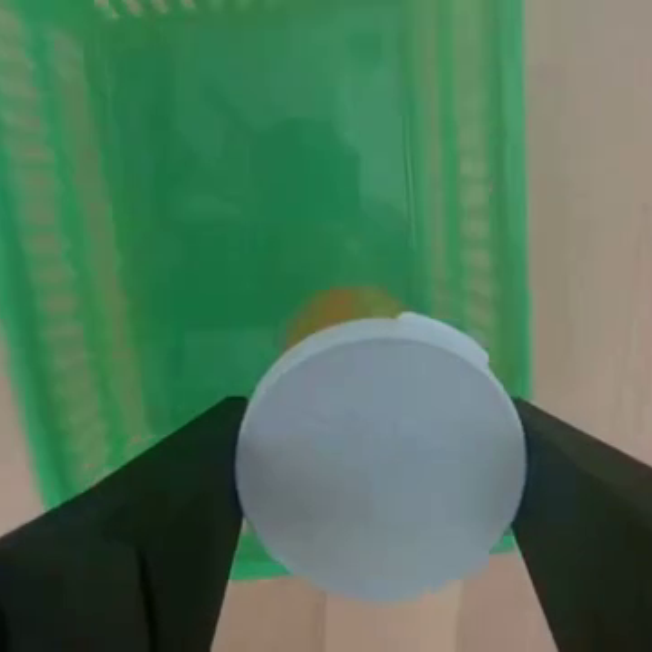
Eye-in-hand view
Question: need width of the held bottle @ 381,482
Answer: The held bottle @ 381,482: about 4.3 cm.

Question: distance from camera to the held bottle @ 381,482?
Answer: Its depth is about 8.9 cm.

